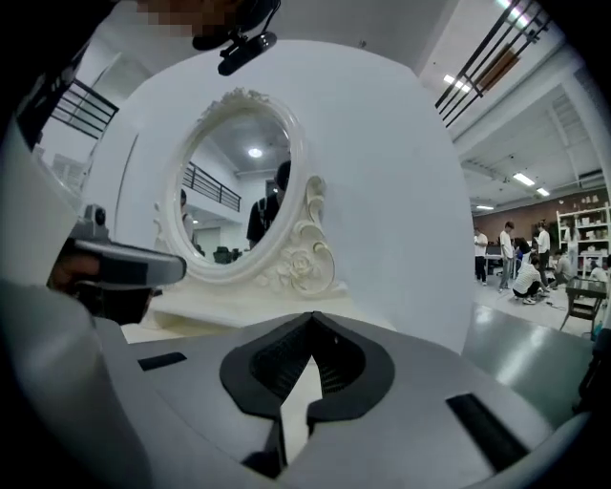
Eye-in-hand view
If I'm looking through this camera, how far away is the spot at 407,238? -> 352 millimeters
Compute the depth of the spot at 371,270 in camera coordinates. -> 354 millimeters
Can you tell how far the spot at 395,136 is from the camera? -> 366 millimeters
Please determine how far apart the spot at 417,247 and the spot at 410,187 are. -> 177 millimeters
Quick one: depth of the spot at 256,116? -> 397 millimeters
